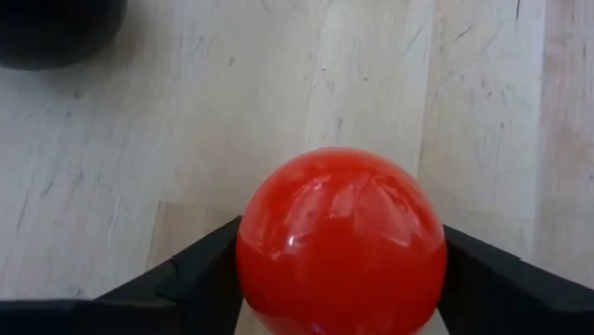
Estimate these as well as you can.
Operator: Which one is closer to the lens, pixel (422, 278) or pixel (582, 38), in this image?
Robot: pixel (422, 278)
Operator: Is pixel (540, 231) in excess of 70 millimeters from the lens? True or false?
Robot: true
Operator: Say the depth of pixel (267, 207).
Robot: roughly 78 millimeters
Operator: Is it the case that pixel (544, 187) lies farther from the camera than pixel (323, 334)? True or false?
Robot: true
